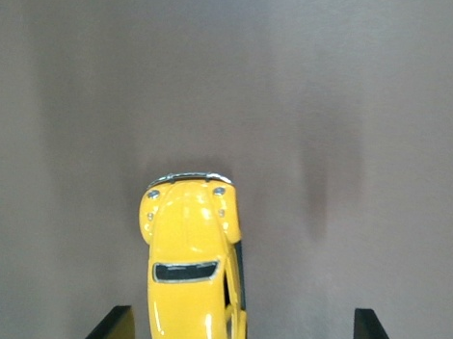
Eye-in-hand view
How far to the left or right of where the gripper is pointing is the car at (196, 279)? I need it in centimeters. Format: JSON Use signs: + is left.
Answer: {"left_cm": 2.1}
